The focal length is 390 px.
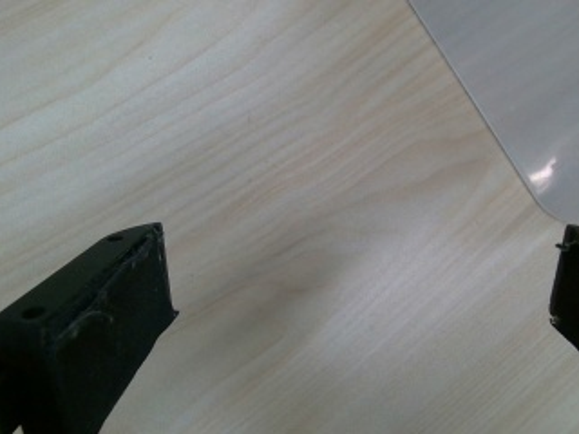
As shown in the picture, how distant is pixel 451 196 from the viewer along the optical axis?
0.596 ft

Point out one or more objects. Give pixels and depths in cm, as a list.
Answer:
- box (574, 100): 19.3 cm

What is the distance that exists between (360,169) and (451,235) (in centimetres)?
5.4

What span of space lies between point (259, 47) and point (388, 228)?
0.101m

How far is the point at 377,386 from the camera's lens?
171 millimetres

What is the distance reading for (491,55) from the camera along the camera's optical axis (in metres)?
0.190

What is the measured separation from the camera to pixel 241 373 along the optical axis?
0.166 meters

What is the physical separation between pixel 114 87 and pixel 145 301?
12.2cm

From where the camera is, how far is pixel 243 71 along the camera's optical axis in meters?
0.178

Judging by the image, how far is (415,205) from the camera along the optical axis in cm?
18.0

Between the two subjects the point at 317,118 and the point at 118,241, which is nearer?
the point at 118,241

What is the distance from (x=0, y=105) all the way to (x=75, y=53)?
0.036 metres

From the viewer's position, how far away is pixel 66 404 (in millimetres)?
63

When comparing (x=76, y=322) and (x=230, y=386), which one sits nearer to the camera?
(x=76, y=322)

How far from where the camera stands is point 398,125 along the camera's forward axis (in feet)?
0.598

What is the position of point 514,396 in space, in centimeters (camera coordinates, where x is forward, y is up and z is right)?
(17.6, -8.5, 10.7)

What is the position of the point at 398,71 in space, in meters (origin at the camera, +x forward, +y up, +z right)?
(0.185, 0.070, 0.053)
